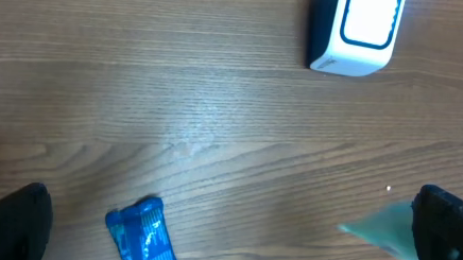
**Relative to the claw's center line in the wrist camera, how far up or down is the blue packet near (135, 224), in centimetres?**
In the wrist view, the vertical jog that puts the tool tip in line with the blue packet near (135, 224) is 21.5 centimeters down.

**Camera view: the blue packet near (135, 224) left or right of the gripper?**
Relative to the gripper, the blue packet near (135, 224) is on the left.

**Estimate the distance from the camera to the blue packet near (135, 224). (in centimetres)**
From the lens, the blue packet near (135, 224) is about 35.3 centimeters away.

